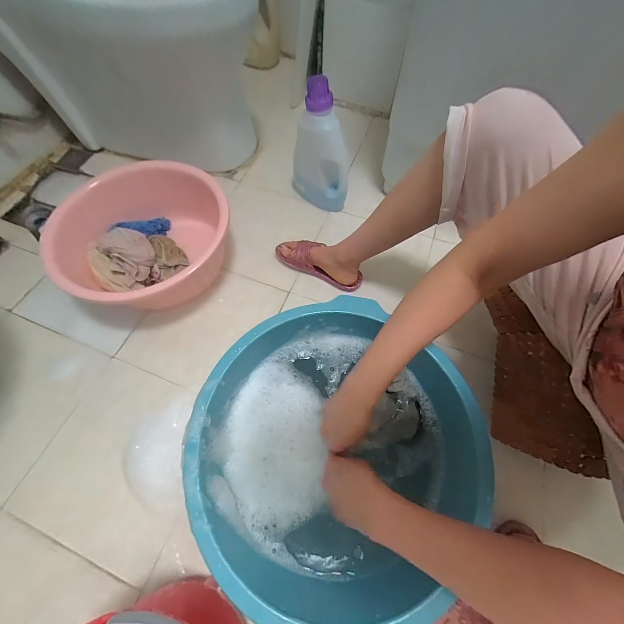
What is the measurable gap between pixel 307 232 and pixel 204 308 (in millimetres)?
345

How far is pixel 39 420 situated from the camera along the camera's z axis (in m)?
0.549

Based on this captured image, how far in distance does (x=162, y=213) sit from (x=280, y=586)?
78.7cm

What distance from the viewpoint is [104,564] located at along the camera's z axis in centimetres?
45.3

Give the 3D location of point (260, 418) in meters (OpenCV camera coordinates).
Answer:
(-0.082, 0.172, 0.441)

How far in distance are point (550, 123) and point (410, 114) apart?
30.0cm

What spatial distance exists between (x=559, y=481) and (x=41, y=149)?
163.5 centimetres

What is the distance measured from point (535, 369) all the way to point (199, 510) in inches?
21.26

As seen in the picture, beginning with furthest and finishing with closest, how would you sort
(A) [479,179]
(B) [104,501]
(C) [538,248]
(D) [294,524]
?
(B) [104,501] → (D) [294,524] → (A) [479,179] → (C) [538,248]

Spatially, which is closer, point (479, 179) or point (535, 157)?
point (535, 157)

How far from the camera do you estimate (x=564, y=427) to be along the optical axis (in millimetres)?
443

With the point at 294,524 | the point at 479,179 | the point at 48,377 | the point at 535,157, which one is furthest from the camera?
the point at 48,377

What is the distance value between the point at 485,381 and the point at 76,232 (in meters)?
0.946

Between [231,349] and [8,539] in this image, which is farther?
[8,539]

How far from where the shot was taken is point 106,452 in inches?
20.57

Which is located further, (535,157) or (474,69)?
(474,69)

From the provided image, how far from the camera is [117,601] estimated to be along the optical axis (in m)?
0.430

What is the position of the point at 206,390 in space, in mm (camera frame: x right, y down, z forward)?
(-150, 112, 391)

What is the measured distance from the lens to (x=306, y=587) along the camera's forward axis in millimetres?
346

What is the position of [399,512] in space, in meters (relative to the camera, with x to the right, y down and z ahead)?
(0.086, 0.198, 0.271)

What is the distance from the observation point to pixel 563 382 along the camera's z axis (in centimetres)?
43.6

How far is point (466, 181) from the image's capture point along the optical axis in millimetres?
365

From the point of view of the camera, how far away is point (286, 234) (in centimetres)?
75.1
